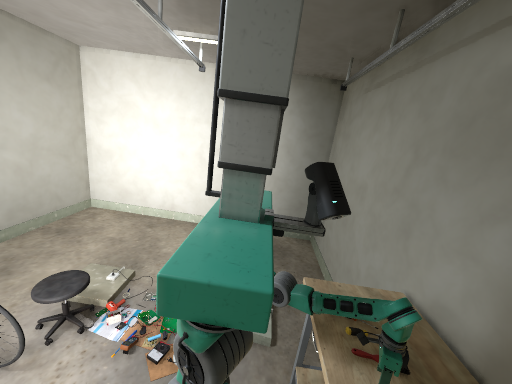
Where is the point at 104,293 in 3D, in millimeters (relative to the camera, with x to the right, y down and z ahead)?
(-1471, 986, 2064)

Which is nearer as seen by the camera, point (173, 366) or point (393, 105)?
point (173, 366)

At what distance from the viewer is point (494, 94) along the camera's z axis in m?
1.00

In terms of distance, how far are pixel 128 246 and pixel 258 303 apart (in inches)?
128.55

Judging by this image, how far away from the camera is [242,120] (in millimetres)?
474

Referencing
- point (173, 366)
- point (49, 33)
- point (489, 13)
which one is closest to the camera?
point (489, 13)

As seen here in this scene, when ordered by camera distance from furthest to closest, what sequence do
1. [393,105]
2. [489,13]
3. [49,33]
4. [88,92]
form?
[88,92] > [49,33] > [393,105] > [489,13]

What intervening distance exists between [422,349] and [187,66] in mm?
4005

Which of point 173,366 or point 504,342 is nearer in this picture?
point 504,342

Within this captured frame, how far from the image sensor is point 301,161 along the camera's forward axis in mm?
3573

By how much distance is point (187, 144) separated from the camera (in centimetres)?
362.8

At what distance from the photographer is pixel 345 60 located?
2457 mm

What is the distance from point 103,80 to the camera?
3451 mm

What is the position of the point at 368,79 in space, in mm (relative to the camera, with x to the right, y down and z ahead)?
(1293, -1293, 2444)

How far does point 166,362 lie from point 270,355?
821mm

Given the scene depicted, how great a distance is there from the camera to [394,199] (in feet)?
5.38

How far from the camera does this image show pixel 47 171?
314.3 cm

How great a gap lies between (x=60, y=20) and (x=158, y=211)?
283.1 centimetres

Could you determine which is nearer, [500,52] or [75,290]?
[500,52]

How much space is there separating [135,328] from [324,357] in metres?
1.71

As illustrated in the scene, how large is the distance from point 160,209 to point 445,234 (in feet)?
13.04

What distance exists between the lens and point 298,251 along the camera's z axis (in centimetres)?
348.5

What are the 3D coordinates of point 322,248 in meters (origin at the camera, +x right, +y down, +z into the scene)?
(0.996, 0.846, 3.183)
